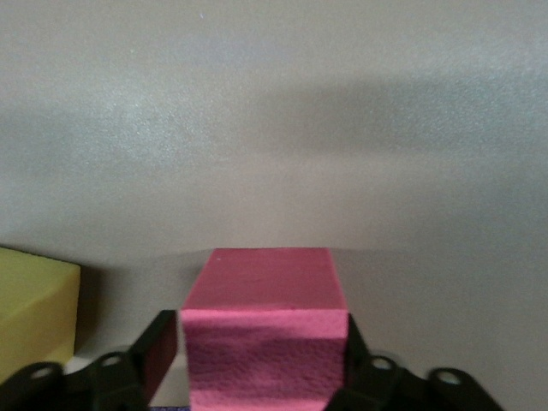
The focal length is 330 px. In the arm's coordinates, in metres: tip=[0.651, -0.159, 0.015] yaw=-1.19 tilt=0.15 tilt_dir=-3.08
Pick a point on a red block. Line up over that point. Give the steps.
Red block: pixel (266, 343)
Where the gripper would land: (255, 334)
Error right in the picture ~ 0.008 m
Error up in the picture ~ 0.020 m (measured in the arm's xy plane; from this camera angle, the point appears below the landing spot)
Picture right, in the arm's axes = (cos(yaw), sin(yaw)) = (cos(-1.19), sin(-1.19)) = (0.372, -0.928)
Picture up, in the arm's axes = (-sin(yaw), cos(yaw)) = (0.928, 0.372)
Move = error right * picture right + error up * picture up = 0.008 * (0.372, -0.928) + 0.020 * (0.928, 0.372) = (0.022, 0.000) m
Target = tip + move = (0.651, -0.159) + (0.022, 0.000) = (0.673, -0.159) m
Length of the move = sqrt(0.022**2 + 0.000**2) = 0.022 m
Lined up before moving (within 0.02 m)? 0.022 >= 0.02, so no
